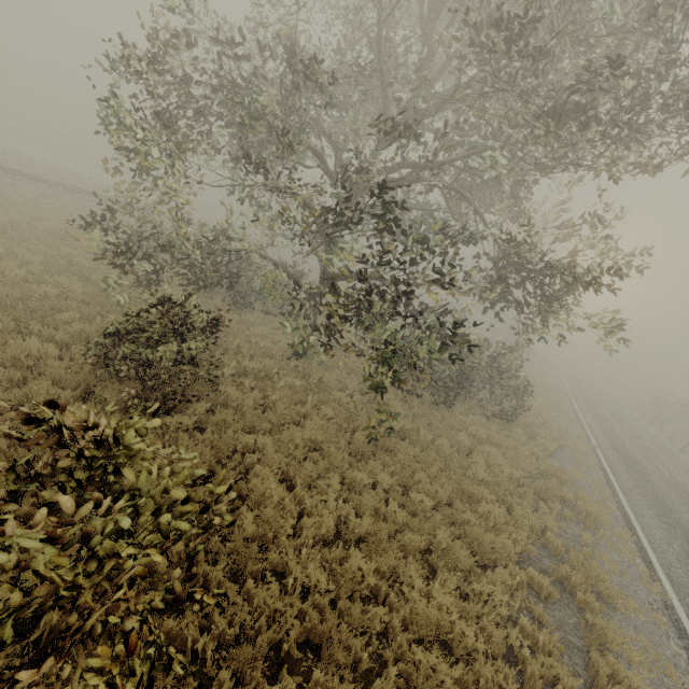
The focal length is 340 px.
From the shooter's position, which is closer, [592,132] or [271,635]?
[271,635]

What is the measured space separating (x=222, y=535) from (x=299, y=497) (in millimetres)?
1614

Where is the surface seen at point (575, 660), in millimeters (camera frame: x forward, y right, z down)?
(5984, 4011, 5489)

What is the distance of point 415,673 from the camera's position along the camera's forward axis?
4.82 meters

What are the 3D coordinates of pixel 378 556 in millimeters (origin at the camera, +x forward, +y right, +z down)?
(6094, 600, 3742)

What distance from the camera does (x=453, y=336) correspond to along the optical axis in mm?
6590

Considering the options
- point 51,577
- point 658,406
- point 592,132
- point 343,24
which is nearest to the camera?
point 51,577

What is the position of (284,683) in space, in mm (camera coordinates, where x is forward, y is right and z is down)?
(4152, -720, 4081)

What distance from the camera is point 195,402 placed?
8398 millimetres

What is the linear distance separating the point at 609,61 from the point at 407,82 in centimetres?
489

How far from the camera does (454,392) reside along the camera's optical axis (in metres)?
15.2

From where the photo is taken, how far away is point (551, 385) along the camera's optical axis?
3216 centimetres

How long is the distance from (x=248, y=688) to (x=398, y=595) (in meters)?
2.96

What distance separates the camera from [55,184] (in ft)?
79.6

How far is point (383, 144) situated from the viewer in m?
11.0

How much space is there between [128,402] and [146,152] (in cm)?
470

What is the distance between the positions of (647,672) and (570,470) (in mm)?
7360

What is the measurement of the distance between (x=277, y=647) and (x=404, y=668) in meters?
1.84

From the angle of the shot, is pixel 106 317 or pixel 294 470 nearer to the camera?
pixel 294 470

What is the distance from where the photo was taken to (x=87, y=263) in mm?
13922

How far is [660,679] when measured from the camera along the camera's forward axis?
6.30m

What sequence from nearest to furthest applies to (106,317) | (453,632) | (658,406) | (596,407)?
(453,632), (106,317), (596,407), (658,406)

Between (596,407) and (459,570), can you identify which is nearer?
(459,570)
